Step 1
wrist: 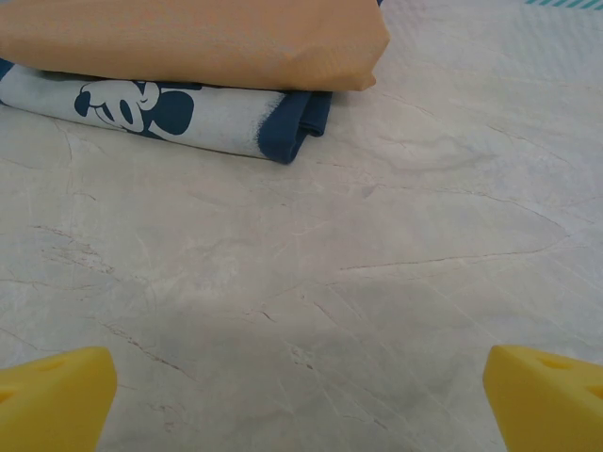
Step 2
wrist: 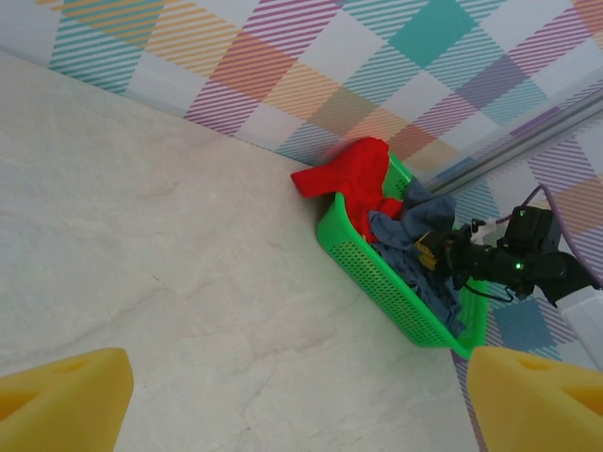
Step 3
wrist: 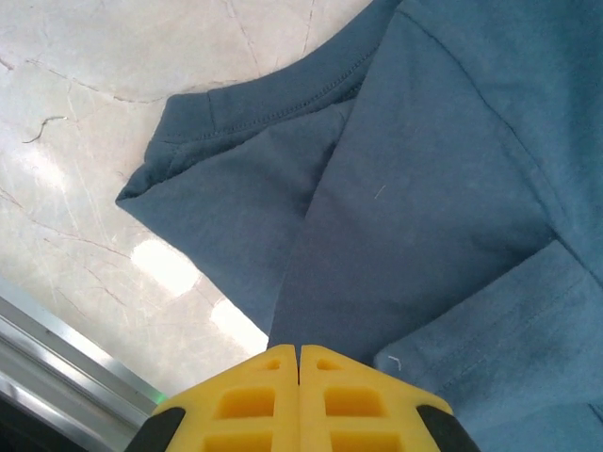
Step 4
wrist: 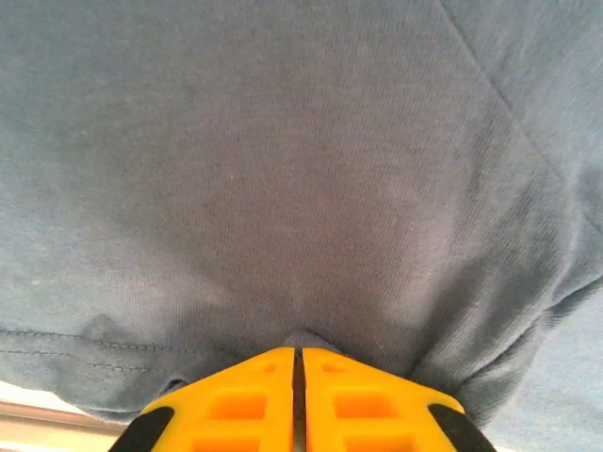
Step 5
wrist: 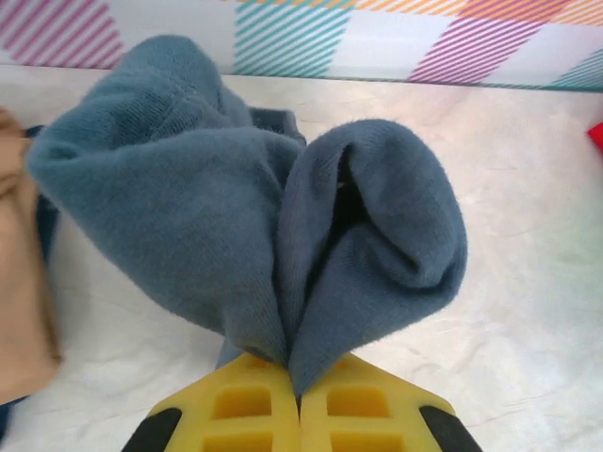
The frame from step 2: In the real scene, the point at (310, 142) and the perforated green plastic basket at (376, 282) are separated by 271 mm, point to point.
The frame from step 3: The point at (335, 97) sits 162 mm from the camera.
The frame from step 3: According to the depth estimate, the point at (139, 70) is 159 mm from the camera.
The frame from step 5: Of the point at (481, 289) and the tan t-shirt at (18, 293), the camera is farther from the point at (481, 289).
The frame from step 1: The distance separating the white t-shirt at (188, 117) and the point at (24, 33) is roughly 89 mm.
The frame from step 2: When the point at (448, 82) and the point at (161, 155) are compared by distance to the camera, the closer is the point at (161, 155).
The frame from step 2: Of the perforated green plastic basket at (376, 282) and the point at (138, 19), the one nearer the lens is the point at (138, 19).
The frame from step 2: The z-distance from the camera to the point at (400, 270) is 661 mm.
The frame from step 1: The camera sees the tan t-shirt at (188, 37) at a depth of 189 mm.
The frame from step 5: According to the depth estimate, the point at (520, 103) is 387 mm from the camera.
